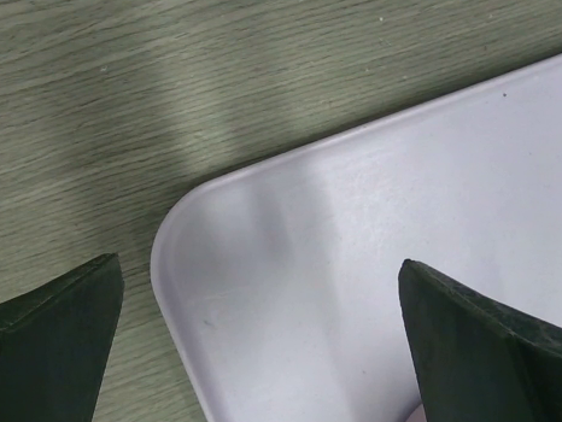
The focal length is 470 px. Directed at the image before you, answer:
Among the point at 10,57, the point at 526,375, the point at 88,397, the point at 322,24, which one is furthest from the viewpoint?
the point at 322,24

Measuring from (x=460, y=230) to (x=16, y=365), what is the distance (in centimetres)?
19.1

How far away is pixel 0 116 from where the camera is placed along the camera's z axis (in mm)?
161

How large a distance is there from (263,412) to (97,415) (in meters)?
0.070

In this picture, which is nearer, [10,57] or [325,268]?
[10,57]

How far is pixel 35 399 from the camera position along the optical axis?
9.2cm

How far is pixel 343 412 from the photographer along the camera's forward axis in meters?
0.220

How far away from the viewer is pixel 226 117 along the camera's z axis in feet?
0.603

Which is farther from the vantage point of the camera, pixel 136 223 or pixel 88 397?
pixel 136 223

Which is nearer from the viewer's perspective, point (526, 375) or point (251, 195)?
point (526, 375)

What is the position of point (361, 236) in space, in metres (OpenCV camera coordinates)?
(0.035, 0.011, 0.208)

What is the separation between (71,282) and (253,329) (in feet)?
0.329

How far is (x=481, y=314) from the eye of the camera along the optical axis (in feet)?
0.322

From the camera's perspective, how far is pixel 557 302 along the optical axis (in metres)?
0.245

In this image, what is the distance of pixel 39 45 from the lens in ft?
0.530

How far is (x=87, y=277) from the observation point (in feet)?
0.393

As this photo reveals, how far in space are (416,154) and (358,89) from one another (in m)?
0.039

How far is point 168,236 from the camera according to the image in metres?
0.182

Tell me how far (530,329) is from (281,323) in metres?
0.126

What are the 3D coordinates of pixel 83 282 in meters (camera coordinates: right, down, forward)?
(-0.049, 0.018, 0.116)

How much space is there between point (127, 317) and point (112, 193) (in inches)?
1.96

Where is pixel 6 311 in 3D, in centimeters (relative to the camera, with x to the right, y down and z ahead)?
(-5.6, 2.1, 9.4)

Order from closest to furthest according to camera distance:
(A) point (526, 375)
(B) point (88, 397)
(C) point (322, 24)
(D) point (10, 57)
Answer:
1. (A) point (526, 375)
2. (B) point (88, 397)
3. (D) point (10, 57)
4. (C) point (322, 24)
